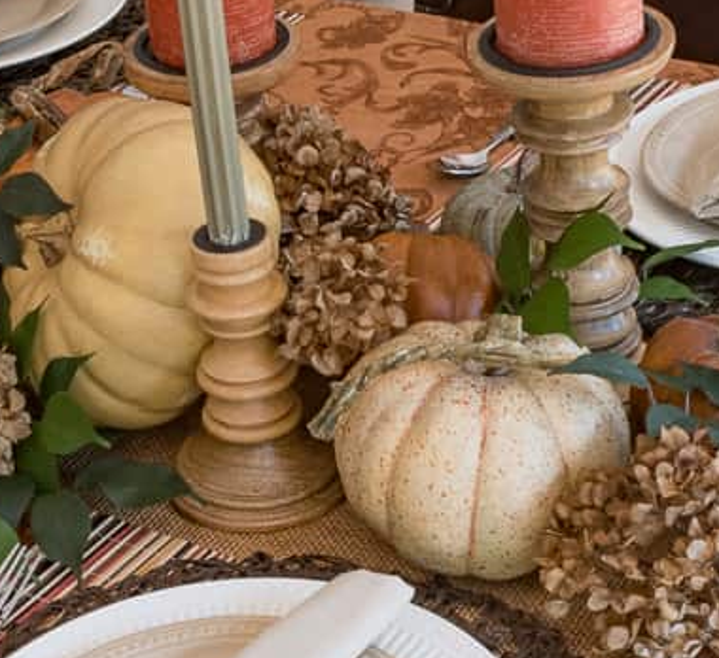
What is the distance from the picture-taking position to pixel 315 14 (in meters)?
1.43

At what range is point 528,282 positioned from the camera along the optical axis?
0.88 meters

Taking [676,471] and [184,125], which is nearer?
[676,471]

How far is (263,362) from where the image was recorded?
87cm

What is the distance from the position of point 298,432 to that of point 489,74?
0.21 meters

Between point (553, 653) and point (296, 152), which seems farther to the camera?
point (296, 152)

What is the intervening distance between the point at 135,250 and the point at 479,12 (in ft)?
7.18

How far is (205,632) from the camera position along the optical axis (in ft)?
2.53

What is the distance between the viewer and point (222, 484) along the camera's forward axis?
89cm

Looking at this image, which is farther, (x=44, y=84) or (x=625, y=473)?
(x=44, y=84)

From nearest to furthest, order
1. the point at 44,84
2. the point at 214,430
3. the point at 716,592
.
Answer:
the point at 716,592 → the point at 214,430 → the point at 44,84

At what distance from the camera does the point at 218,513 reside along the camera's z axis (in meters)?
0.88

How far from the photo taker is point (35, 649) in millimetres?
760

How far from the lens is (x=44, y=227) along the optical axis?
928 mm

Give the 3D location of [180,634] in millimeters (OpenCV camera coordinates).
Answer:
(-80, 137, 769)

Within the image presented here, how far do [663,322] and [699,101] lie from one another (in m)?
0.25

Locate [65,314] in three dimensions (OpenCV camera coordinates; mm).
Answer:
(-153, -7, 900)

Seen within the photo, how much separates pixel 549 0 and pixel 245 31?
0.18m

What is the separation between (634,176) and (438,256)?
245 mm

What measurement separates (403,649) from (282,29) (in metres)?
0.39

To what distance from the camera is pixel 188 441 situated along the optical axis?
92 centimetres

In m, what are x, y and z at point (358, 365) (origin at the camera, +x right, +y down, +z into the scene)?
(0.00, 0.02, 0.84)

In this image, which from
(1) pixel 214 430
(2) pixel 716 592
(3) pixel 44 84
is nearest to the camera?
(2) pixel 716 592
